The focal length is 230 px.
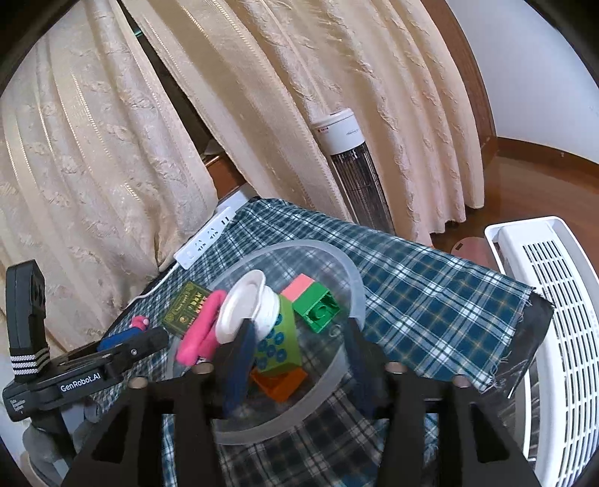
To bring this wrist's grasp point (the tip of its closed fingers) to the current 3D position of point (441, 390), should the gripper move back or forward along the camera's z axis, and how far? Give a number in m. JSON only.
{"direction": "back", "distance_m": 0.064}

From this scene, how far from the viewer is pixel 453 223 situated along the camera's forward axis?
1.110 m

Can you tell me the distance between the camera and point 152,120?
0.340m

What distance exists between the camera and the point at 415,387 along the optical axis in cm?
6.4

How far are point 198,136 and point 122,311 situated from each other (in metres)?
0.577

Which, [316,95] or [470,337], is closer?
[470,337]

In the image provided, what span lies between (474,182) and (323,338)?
131.3 cm

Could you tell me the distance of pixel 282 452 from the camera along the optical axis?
12.6 cm

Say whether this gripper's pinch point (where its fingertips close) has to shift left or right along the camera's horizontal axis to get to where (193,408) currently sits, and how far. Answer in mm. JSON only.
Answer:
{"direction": "left", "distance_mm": 34}

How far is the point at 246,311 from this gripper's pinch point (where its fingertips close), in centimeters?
6.4

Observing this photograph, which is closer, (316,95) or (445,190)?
(316,95)

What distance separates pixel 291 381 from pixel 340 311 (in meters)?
0.078

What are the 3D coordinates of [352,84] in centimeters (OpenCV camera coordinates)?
(16.8, -58.6, 57.6)

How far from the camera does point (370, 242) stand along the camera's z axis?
249 mm

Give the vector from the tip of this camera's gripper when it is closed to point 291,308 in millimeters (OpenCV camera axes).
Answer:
(-8, 0, 58)

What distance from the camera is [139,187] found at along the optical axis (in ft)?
1.520

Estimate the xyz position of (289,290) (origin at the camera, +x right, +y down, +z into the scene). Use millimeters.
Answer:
(-10, 24, 207)

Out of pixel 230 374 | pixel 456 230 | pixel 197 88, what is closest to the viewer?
pixel 230 374

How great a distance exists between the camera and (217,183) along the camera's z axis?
57.9 centimetres

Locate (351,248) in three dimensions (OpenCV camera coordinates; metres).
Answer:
(0.058, -0.017, 0.259)

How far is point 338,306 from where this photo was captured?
0.683 ft

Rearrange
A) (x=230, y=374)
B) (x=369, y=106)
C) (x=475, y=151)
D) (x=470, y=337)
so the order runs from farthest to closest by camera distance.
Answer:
1. (x=475, y=151)
2. (x=369, y=106)
3. (x=470, y=337)
4. (x=230, y=374)

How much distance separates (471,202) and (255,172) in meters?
1.203

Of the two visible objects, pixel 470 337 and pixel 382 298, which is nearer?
pixel 470 337

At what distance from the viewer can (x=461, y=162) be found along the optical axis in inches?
35.32

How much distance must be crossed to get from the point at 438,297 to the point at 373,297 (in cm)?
6.0

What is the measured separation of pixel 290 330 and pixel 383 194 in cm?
60.3
